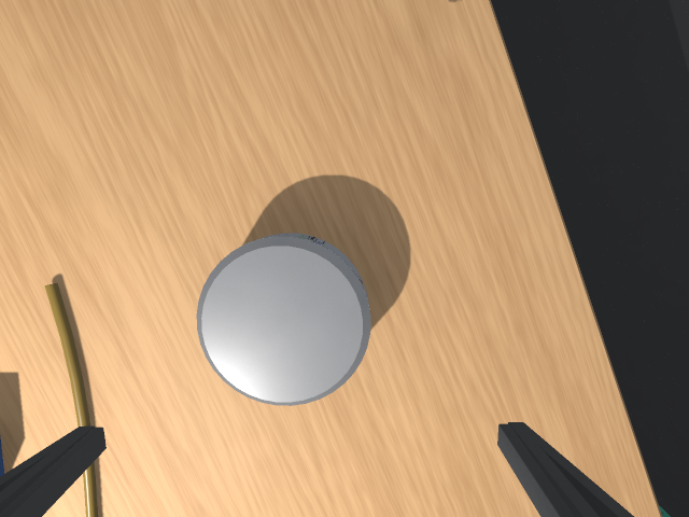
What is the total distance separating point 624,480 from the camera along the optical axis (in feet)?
0.731

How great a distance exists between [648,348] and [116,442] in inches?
36.64

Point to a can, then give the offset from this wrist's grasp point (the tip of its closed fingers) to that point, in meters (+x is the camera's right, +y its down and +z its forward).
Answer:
(284, 319), offset (-0.019, -0.008, 0.099)

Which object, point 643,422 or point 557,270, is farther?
point 643,422

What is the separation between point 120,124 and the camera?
0.656 ft

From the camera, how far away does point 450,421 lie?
21.9cm

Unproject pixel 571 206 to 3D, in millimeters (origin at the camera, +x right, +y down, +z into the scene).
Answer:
(505, -116, 829)

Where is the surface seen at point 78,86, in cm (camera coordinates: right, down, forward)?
(-14.2, -9.1, 19.8)

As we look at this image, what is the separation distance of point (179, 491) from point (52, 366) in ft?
0.349

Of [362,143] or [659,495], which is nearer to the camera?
[362,143]

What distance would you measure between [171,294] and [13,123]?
124 millimetres

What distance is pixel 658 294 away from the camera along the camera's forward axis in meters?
0.673

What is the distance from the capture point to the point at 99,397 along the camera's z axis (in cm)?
22.0

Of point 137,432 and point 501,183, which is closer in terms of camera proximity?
point 501,183

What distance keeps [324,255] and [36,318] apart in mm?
177

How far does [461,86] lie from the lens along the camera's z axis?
195mm

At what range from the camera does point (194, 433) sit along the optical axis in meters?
0.223

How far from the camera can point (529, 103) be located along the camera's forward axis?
83.2 centimetres
